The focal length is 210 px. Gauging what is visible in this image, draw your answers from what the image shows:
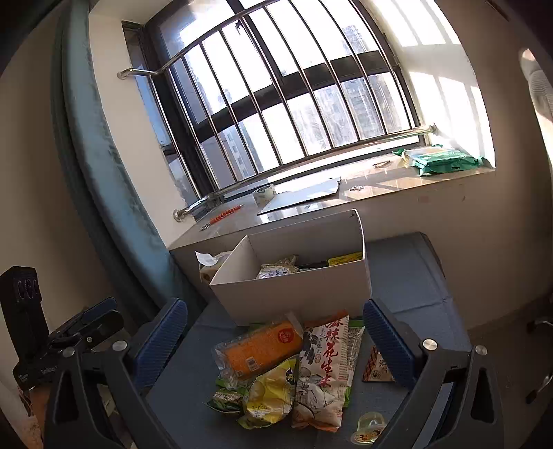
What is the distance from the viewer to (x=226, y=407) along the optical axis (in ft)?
0.75

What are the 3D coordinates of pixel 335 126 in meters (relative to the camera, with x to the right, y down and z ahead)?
(0.274, -0.487, 0.794)

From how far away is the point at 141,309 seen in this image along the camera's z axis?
0.72 metres

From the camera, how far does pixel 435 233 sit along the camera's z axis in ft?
1.48

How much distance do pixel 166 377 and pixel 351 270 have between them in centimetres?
42.7

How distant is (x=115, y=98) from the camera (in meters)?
0.61

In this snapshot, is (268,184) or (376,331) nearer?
(376,331)

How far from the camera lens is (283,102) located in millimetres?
787

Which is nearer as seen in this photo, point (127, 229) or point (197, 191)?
point (127, 229)

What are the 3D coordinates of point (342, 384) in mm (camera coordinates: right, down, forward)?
(87, 180, 207)

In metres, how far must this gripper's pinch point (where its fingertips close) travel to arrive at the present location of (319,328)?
0.18

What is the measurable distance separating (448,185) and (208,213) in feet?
3.51

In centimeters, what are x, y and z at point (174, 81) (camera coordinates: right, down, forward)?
(-57.5, -93.3, 89.7)

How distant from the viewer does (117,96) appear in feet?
2.03

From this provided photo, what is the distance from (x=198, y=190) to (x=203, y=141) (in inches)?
11.13

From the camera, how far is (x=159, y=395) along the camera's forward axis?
29.7 cm

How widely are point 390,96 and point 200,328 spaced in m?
1.13

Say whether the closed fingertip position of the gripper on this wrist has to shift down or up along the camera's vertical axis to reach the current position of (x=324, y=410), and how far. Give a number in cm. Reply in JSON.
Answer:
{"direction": "down", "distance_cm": 15.3}

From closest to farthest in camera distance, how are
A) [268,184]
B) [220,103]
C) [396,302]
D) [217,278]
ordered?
[396,302], [217,278], [220,103], [268,184]

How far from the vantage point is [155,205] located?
2.700 feet

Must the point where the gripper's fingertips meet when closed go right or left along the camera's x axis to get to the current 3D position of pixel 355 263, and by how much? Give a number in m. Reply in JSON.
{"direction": "right", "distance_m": 0.116}

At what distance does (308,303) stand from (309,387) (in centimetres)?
15.3

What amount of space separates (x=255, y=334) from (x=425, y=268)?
353 mm

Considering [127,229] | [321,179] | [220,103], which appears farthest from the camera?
[220,103]

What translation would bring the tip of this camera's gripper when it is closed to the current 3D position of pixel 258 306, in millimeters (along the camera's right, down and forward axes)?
(-27, 88, 248)

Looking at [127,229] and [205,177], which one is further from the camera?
[205,177]

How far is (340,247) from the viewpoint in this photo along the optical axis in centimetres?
49.3
